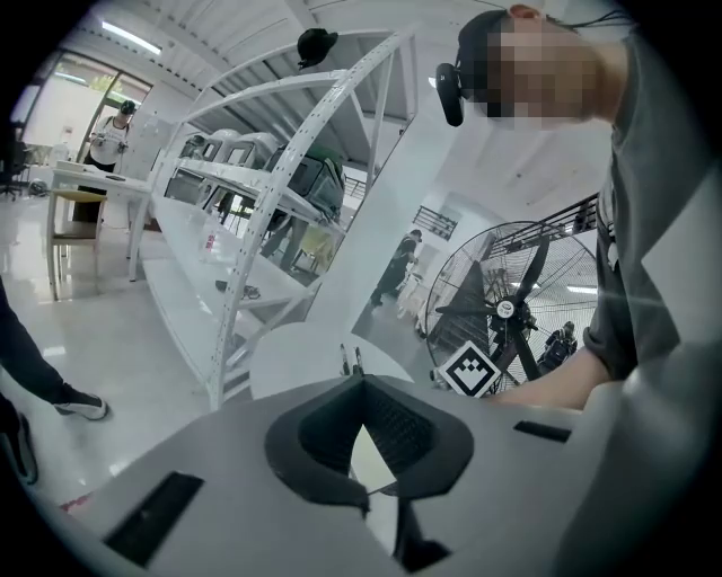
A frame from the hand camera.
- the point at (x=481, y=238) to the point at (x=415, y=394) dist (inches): 34.8
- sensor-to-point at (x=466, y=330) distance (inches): 27.2
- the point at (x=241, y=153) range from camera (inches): 21.9
